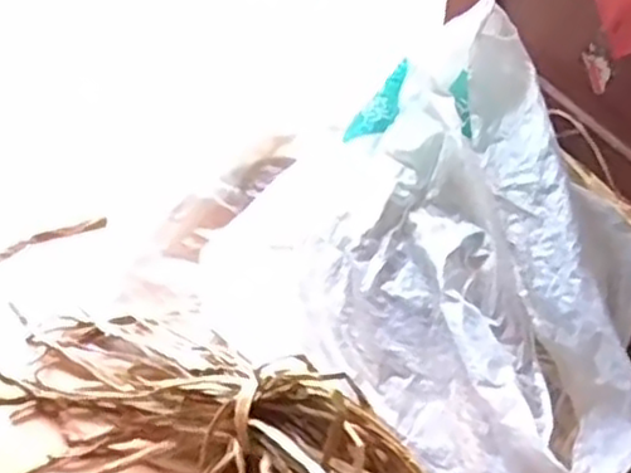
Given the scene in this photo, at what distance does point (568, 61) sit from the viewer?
112.9 cm

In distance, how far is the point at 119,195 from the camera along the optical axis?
1136 millimetres

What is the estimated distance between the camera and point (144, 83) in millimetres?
1292

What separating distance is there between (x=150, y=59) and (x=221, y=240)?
0.443 m

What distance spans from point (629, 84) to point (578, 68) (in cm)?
7.4

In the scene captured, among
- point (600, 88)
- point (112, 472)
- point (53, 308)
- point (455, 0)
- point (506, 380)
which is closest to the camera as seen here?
point (506, 380)

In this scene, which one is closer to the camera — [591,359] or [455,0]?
[591,359]

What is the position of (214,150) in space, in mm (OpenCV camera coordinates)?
(-136, -117, 1163)

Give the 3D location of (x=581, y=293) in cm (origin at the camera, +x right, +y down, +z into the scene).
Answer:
(25.7, 5.5, 79.5)

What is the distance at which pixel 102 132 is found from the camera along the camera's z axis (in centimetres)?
121.5

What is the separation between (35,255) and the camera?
1073mm

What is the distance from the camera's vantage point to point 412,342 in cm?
89.5

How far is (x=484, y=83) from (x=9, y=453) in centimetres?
65.8

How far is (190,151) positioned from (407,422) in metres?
0.514

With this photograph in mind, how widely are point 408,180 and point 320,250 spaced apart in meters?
0.130

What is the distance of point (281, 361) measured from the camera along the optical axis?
870mm

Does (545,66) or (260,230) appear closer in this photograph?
(260,230)

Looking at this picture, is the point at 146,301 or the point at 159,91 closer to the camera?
the point at 146,301

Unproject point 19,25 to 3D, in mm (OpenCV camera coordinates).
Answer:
(-488, -349, 1445)

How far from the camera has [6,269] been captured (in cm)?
105.6

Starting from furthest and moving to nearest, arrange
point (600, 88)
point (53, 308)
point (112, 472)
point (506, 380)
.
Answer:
1. point (600, 88)
2. point (53, 308)
3. point (112, 472)
4. point (506, 380)

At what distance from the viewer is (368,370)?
89.5cm

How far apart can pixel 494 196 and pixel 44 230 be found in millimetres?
579
